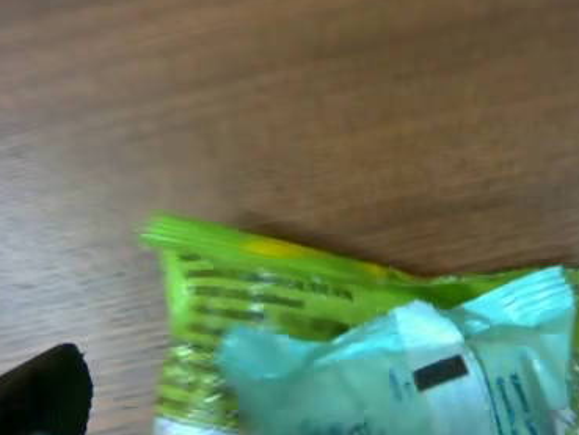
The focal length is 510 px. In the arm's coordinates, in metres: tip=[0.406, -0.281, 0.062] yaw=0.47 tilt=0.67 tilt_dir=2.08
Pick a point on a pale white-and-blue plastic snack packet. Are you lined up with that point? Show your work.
Pale white-and-blue plastic snack packet: pixel (430, 393)
Spot straight below the gripper: (339, 357)
Gap right in the picture ≈ 0.020 m
Gap up in the picture ≈ -0.007 m
Picture right, in the arm's axes = (cos(yaw), sin(yaw)) = (cos(0.47), sin(0.47)) = (0.892, 0.453)
Picture up, in the arm's axes = (-sin(yaw), cos(yaw)) = (-0.453, 0.892)
Move = gap right · picture right + gap up · picture up = 0.020 · (0.892, 0.453) + (-0.007) · (-0.453, 0.892) = (0.021, 0.003) m
Target = tip + move = (0.406, -0.281) + (0.021, 0.003) = (0.427, -0.278) m
Length of the move = √(0.021² + 0.003²) = 0.021 m
Lined up (within 0.02 m)? 0.021 ≥ 0.02, so no
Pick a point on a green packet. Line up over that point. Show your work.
Green packet: pixel (247, 278)
Spot straight below the gripper: (339, 357)
Gap right in the picture ≈ -0.025 m
Gap up in the picture ≈ 0.018 m
Picture right, in the arm's axes = (cos(yaw), sin(yaw)) = (cos(0.47), sin(0.47)) = (0.892, 0.453)
Picture up, in the arm's axes = (-sin(yaw), cos(yaw)) = (-0.453, 0.892)
Move = gap right · picture right + gap up · picture up = -0.025 · (0.892, 0.453) + 0.018 · (-0.453, 0.892) = (-0.030, 0.005) m
Target = tip + move = (0.406, -0.281) + (-0.030, 0.005) = (0.376, -0.276) m
Length of the move = √((-0.030)² + 0.005²) = 0.030 m
Lined up before the move (within 0.02 m)? 0.030 ≥ 0.02, so no
